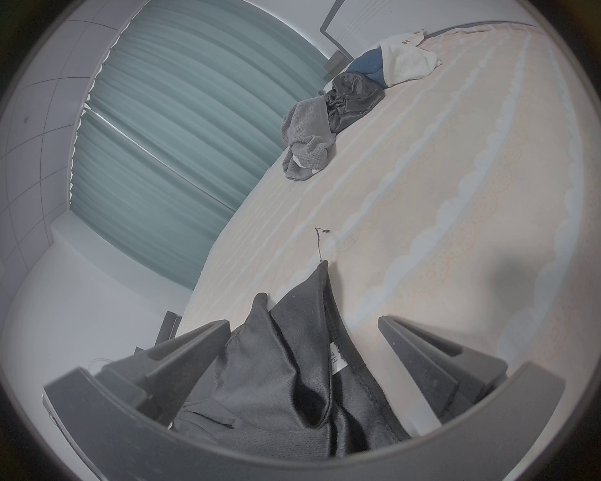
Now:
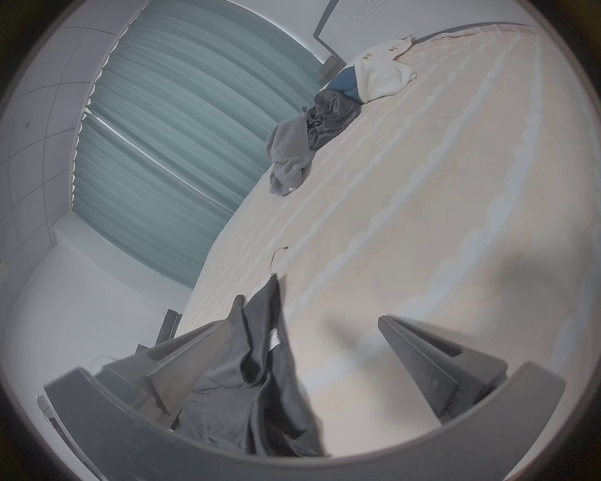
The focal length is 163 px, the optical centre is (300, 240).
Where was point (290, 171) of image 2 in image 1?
[315, 149]
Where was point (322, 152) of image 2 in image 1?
[347, 132]
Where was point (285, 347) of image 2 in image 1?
[361, 370]
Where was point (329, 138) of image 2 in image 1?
[353, 120]
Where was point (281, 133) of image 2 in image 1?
[300, 112]
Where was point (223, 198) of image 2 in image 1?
[225, 195]
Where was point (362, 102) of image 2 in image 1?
[386, 86]
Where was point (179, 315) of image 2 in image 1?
[179, 317]
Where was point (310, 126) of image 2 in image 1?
[330, 108]
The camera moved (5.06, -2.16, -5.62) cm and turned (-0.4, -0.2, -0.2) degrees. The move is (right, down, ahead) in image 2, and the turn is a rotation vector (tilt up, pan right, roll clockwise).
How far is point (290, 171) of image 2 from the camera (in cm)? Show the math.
In image 1: (315, 149)
Lens distortion: too large to triangulate
Depth by eye ≈ 33.4 cm
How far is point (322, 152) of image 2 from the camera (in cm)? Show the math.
In image 1: (347, 132)
Lens distortion: too large to triangulate
Depth by eye ≈ 36.0 cm
